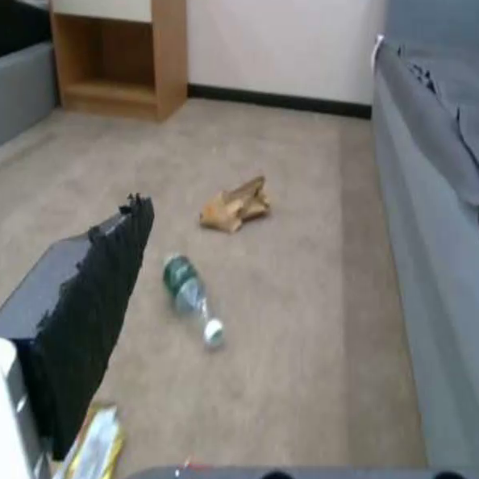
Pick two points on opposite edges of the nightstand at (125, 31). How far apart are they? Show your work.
True size ≈ 49.1 cm
Opposite edges: (52, 34), (185, 30)
Size in pixels = √((185 - 52)² + (34 - 30)²) = 133 px
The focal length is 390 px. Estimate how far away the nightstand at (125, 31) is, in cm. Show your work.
Depth = focal length · true size / size in pixels = 390 · 49.1 / 133 = 144.0 cm
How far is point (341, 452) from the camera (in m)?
0.543
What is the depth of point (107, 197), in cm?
103.5
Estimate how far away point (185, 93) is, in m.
1.724
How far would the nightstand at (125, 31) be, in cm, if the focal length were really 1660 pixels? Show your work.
Depth = focal length · true size / size in pixels = 1660 · 49.1 / 133 = 612.8 cm
